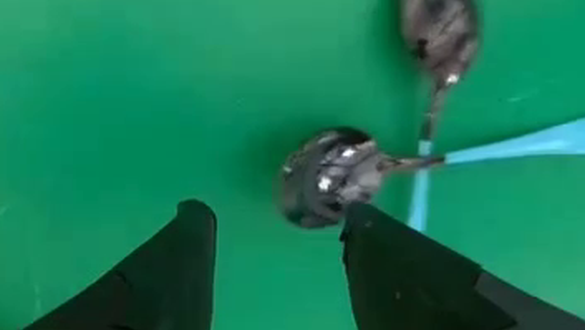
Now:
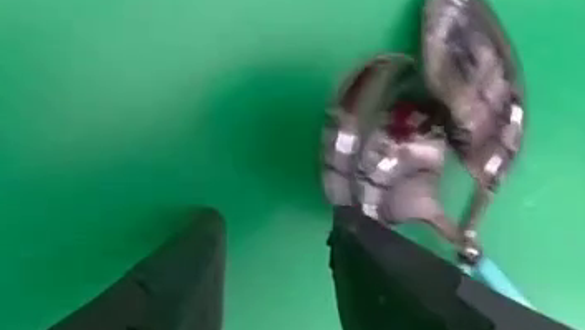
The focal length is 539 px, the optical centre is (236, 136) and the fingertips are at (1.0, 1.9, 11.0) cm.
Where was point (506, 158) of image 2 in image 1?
[461, 69]
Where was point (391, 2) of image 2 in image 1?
out of view
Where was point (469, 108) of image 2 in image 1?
[435, 37]
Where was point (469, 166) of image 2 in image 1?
[433, 77]
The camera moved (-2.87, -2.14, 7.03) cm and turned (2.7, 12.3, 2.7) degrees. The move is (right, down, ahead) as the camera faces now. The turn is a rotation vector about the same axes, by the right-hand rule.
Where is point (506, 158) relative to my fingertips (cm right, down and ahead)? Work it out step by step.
Match in image 1: (461, 69)
Lens distortion: small
Without the rotation = (461, 69) rotated by (-2.7, -12.3, -2.7) degrees = (331, 91)
Parallax in x = 331 - 506 = -175 px
Pixels from centre = 331 - 236 = 95 px
Depth = (focal length * move right - pixels from centre * move ahead) / parallax = (539 * (-2.87) - 95 * 7.03) / (-175) = (-1546.93 - 667.85) / (-175) = -2214.78 / (-175) = 12.7 cm
Right of the camera = (x - centre x) * depth / focal length = (506 - 236) * 12.7 / 539 = 6.4 cm
Down from the camera = (y - centre y) * depth / focal length = (158 - 136) * 12.7 / 539 = 0.5 cm
Offset = (right, down, depth) - fingertips = (6.4, 0.5, 12.7) - (1.0, 1.9, 11.0) = (5.4, -1.4, 1.7) cm
Between the fingers? no
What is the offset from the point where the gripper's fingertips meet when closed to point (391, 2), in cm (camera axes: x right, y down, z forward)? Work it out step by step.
Match in image 1: out of view, so can't triangulate
Estimated depth ~ 13.2 cm
Right of the camera = (x - centre x) * depth / focal length = (391 - 236) * 13.2 / 539 = 3.8 cm
Down from the camera = (y - centre y) * depth / focal length = (2 - 136) * 13.2 / 539 = -3.3 cm
Offset = (right, down, depth) - fingertips = (3.8, -3.3, 13.2) - (1.0, 1.9, 11.0) = (2.8, -5.2, 2.2) cm
Between the fingers? no
